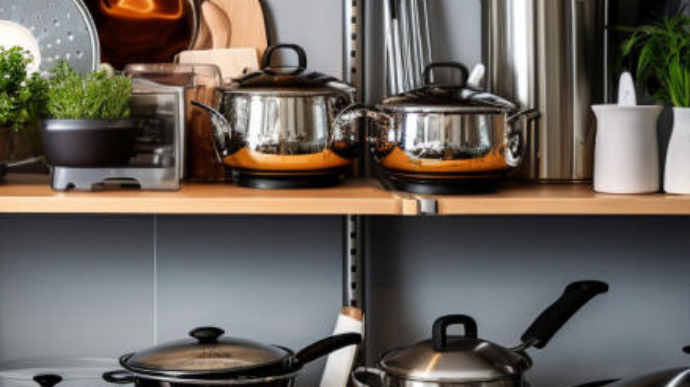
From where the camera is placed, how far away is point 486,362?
2.10 metres

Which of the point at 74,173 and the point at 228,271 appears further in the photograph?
the point at 228,271

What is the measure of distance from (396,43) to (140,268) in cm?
64

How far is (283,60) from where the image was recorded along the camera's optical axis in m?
2.50

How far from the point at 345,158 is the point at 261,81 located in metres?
0.19

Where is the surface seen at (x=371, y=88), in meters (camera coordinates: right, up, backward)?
(0.05, 0.20, -2.52)

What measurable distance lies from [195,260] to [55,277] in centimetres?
27

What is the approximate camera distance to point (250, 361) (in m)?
2.14

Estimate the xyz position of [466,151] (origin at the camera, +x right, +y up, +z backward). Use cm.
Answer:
(19, 7, -215)

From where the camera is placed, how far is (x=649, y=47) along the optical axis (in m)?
2.27

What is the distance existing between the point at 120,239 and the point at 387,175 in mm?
564

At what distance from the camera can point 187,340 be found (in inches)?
91.4

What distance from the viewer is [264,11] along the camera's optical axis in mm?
2485

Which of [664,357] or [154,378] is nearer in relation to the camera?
[154,378]

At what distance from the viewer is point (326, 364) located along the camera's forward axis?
2.45 m

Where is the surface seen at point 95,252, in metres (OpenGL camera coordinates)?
(-0.48, -0.11, -2.52)

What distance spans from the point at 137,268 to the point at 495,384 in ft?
2.56

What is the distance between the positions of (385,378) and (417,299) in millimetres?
467

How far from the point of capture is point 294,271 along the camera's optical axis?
2543 millimetres

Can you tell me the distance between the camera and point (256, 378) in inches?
82.9

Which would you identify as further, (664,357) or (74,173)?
(664,357)
